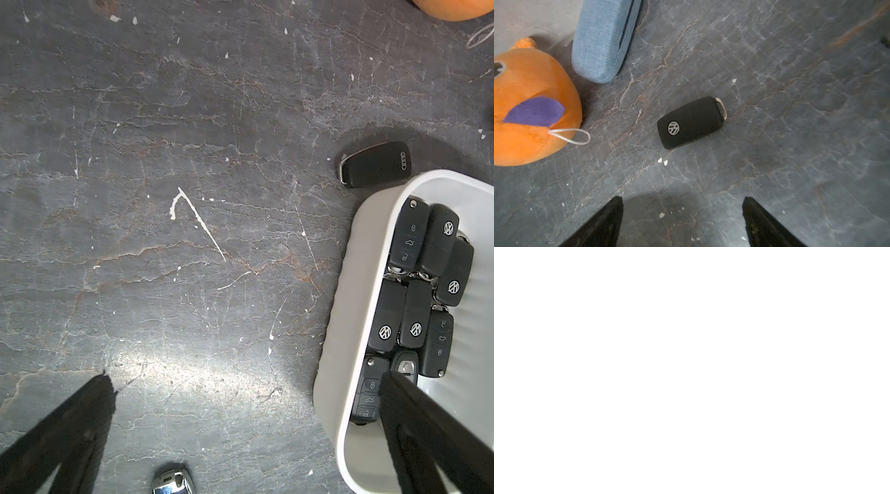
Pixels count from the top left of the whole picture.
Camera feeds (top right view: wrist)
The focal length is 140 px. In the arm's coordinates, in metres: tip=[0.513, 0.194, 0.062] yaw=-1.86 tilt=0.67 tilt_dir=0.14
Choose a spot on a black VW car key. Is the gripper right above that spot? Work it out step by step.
Black VW car key: pixel (690, 123)
Going straight down, the gripper lands at: (700, 184)
Error right in the picture ~ -0.004 m
Error up in the picture ~ 0.055 m
Picture right, in the arm's axes = (cos(yaw), sin(yaw)) = (cos(-1.86), sin(-1.86)) = (-0.285, -0.958)
Picture up, in the arm's axes = (-sin(yaw), cos(yaw)) = (0.958, -0.285)
Move = error right * picture right + error up * picture up = -0.004 * (-0.285, -0.958) + 0.055 * (0.958, -0.285) = (0.054, -0.012) m
Target = tip + move = (0.513, 0.194) + (0.054, -0.012) = (0.567, 0.182) m
Distance to move = sqrt(0.054**2 + (-0.012)**2) = 0.055 m
Lined up (within 0.02 m)? 0.055 >= 0.02, so no
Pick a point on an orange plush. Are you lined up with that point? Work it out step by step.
Orange plush: pixel (530, 102)
Going straight down, the gripper lands at: (700, 184)
Error right in the picture ~ -0.129 m
Error up in the picture ~ 0.069 m
Picture right, in the arm's axes = (cos(yaw), sin(yaw)) = (cos(-1.86), sin(-1.86)) = (-0.285, -0.958)
Picture up, in the arm's axes = (-sin(yaw), cos(yaw)) = (0.958, -0.285)
Move = error right * picture right + error up * picture up = -0.129 * (-0.285, -0.958) + 0.069 * (0.958, -0.285) = (0.103, 0.104) m
Target = tip + move = (0.513, 0.194) + (0.103, 0.104) = (0.616, 0.298) m
Distance to move = sqrt(0.103**2 + 0.104**2) = 0.146 m
Lined up (within 0.02 m)? 0.146 >= 0.02, so no
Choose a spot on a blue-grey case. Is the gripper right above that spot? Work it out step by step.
Blue-grey case: pixel (603, 38)
Going straight down, the gripper lands at: (700, 184)
Error right in the picture ~ -0.097 m
Error up in the picture ~ 0.143 m
Picture right, in the arm's axes = (cos(yaw), sin(yaw)) = (cos(-1.86), sin(-1.86)) = (-0.285, -0.958)
Picture up, in the arm's axes = (-sin(yaw), cos(yaw)) = (0.958, -0.285)
Move = error right * picture right + error up * picture up = -0.097 * (-0.285, -0.958) + 0.143 * (0.958, -0.285) = (0.165, 0.052) m
Target = tip + move = (0.513, 0.194) + (0.165, 0.052) = (0.678, 0.246) m
Distance to move = sqrt(0.165**2 + 0.052**2) = 0.173 m
Lined up (within 0.02 m)? 0.173 >= 0.02, so no
